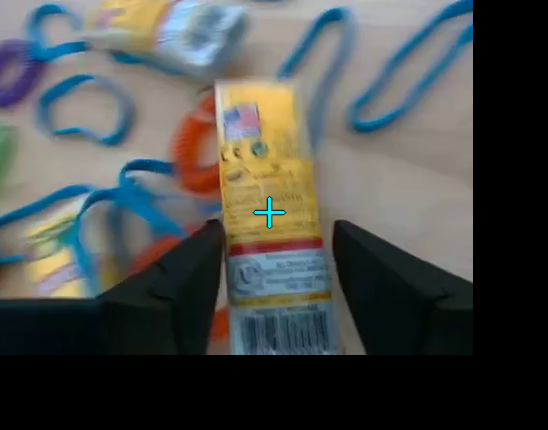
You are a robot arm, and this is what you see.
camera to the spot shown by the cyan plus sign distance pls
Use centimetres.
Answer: 10.0 centimetres
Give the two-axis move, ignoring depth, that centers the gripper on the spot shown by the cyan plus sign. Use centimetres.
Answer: 0.3 centimetres left / 1.1 centimetres up
